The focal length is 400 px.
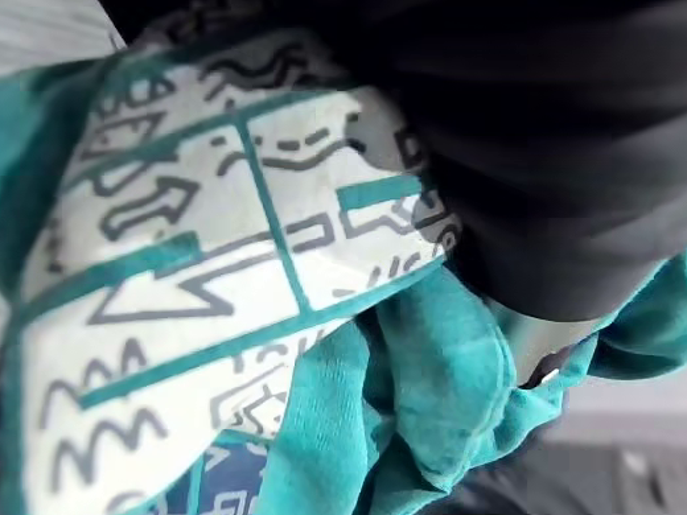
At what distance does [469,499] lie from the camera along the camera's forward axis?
55.3 centimetres

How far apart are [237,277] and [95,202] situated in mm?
20

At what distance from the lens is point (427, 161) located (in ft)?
0.206

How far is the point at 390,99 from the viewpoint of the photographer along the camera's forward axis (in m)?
0.061

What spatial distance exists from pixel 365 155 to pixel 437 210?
0.049ft

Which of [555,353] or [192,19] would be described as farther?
[555,353]

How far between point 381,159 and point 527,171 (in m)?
0.021

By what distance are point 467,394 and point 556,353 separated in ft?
0.084

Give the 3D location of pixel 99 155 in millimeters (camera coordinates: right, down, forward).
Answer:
(-31, -13, 53)

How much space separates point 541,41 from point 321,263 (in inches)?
1.56

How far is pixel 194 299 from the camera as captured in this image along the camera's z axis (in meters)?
0.054

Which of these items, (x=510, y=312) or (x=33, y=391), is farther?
(x=510, y=312)

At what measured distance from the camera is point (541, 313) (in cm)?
7.1

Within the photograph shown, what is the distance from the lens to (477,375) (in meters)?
0.073

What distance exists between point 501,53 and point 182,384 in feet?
0.192

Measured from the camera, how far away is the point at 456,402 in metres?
0.076

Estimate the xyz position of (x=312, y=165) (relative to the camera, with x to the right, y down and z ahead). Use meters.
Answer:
(-0.004, -0.013, 0.058)

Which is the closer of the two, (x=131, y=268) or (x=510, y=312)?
(x=131, y=268)

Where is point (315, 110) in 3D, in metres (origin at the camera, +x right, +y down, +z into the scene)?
(-0.004, -0.022, 0.059)

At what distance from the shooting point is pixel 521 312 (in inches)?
2.86

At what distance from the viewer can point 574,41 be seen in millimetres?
45
